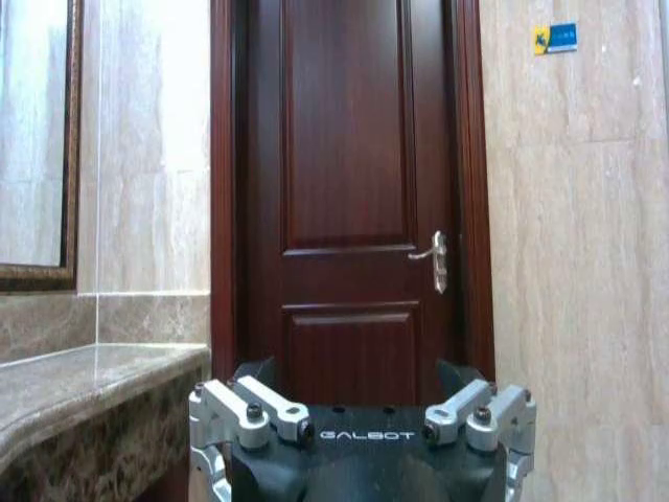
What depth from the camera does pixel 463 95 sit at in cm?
100.0

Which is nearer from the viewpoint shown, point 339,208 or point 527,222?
point 527,222

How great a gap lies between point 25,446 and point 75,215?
0.690 meters

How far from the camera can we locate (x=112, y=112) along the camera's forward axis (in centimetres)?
110.7

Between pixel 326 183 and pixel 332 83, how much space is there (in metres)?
0.262

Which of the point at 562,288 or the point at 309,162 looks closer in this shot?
the point at 562,288

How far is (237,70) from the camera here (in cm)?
108.7

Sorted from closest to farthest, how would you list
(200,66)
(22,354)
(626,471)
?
(22,354) → (626,471) → (200,66)

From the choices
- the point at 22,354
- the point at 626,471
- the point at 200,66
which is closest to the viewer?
the point at 22,354

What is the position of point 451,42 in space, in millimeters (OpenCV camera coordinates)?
(347, -504, 1060)

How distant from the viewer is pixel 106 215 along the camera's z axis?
3.516 feet

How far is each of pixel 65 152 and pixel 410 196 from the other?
3.419 feet

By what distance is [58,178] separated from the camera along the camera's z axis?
3.156 ft

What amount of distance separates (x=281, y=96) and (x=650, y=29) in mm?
1119

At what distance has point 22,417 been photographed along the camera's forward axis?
447 mm

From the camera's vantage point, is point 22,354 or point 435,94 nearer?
point 22,354

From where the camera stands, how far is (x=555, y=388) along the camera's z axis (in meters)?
0.934

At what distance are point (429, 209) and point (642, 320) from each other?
0.624m

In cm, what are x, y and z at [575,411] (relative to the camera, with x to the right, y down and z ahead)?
(64.9, 32.7, 92.7)

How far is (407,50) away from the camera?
1.125 m

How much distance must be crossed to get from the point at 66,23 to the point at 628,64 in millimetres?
1688

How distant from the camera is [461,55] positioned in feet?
3.320

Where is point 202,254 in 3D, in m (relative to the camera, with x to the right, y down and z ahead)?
(-0.430, 0.000, 1.033)
